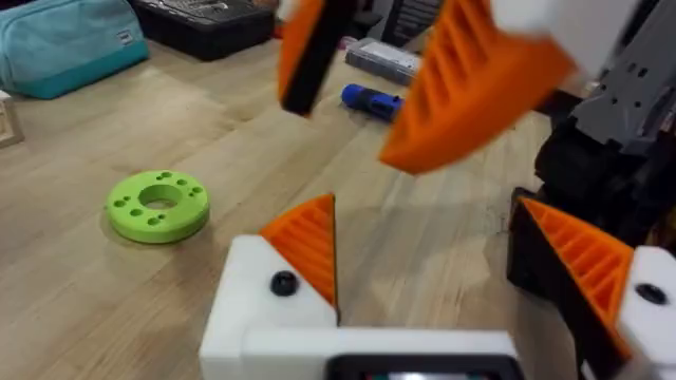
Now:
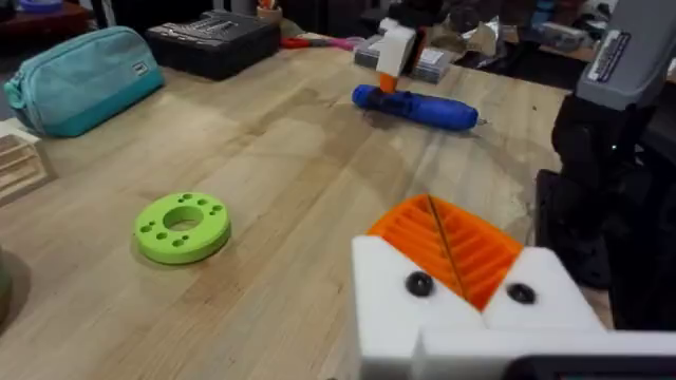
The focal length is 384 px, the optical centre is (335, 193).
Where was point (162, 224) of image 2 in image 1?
[137, 200]
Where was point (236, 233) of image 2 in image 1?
[214, 218]
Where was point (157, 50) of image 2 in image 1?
[145, 21]
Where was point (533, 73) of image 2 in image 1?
hidden
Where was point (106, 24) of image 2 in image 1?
out of view
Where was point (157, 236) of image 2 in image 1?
[131, 213]
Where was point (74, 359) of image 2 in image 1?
[29, 333]
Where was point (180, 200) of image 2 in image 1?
[158, 177]
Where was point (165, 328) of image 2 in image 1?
[132, 309]
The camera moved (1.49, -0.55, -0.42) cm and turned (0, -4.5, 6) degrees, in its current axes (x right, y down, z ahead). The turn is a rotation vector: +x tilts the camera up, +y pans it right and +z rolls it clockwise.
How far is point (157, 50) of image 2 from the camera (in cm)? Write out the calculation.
Match in image 1: (145, 21)
Lens distortion: small
Corrected for the turn = (145, 21) rotated by (0, 4.5, -6) degrees = (165, 46)
Parallax in x = 165 - 157 = 8 px, too small to triangulate
Depth by eye ~ 71.5 cm
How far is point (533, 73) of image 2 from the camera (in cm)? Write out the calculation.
Match in image 1: hidden, so can't triangulate
Depth by eye ~ 161.3 cm
